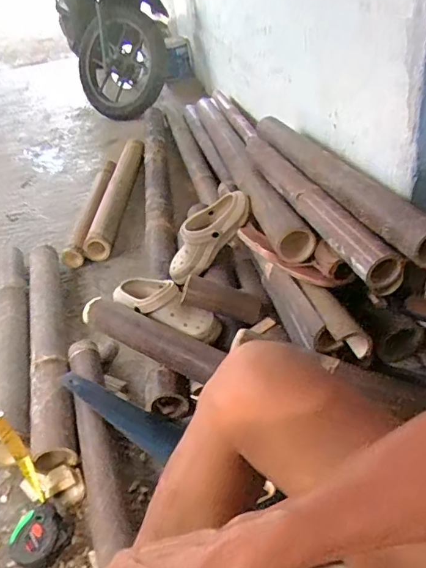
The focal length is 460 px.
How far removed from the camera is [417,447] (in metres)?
0.331

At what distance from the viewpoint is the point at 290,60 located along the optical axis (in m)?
0.998

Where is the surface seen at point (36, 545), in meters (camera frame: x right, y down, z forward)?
(-0.261, 0.387, 0.680)

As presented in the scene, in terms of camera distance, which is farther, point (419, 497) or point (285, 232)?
point (285, 232)

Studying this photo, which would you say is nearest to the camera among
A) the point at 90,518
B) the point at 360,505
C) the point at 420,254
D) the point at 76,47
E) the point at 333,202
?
the point at 360,505

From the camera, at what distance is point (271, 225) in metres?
0.853

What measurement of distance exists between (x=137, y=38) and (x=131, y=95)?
0.780 feet

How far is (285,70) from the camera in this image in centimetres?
102.6

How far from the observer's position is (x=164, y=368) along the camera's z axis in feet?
2.787

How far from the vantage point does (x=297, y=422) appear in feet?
1.403

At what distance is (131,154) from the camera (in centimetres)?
154.5

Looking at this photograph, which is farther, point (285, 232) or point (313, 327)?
point (285, 232)

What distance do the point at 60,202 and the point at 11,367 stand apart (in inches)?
30.97

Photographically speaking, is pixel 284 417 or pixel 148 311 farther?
pixel 148 311

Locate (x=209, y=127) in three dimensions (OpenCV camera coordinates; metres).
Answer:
(-0.012, -0.503, 1.499)

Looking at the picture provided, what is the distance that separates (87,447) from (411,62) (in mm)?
766

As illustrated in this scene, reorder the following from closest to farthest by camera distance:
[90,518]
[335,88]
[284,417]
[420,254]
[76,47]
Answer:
[284,417]
[420,254]
[90,518]
[335,88]
[76,47]

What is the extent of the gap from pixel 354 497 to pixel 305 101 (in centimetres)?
82.8

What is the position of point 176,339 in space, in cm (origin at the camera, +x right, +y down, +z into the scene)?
(-6.6, 10.0, 83.2)

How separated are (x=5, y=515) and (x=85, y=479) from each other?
15.5cm

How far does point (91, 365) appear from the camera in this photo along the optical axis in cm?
93.9

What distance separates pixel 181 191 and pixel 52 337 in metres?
0.710

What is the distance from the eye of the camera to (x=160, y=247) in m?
1.185
